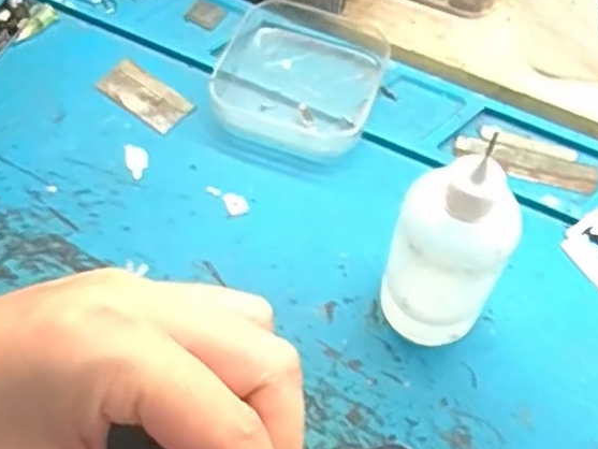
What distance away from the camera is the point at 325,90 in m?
0.320

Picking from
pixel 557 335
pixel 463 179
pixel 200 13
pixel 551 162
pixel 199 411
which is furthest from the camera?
pixel 200 13

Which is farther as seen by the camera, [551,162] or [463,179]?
[551,162]

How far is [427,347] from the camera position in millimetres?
270

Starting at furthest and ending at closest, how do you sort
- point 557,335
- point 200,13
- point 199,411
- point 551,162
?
point 200,13
point 551,162
point 557,335
point 199,411

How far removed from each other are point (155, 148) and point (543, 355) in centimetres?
16.4

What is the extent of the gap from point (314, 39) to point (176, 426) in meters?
0.196

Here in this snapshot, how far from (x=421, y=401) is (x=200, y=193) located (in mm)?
112

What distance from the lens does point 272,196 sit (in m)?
0.300

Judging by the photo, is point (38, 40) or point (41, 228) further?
point (38, 40)

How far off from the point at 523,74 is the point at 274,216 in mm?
131

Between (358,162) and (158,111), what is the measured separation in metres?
0.083

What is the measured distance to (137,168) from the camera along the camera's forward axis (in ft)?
0.993

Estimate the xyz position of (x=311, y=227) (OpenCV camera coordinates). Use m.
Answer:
(0.005, 0.001, 0.292)

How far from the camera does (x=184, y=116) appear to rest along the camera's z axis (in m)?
0.313

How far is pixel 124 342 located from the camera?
0.187 m

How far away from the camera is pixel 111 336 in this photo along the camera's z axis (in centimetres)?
18.6

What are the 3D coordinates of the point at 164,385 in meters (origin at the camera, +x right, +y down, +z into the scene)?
(-0.032, 0.038, 0.184)

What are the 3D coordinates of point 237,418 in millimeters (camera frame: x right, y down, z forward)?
(-15, 47, 191)

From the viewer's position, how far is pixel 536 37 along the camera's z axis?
35.0cm

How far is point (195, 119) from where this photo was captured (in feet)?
1.033

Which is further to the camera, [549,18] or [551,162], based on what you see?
[549,18]
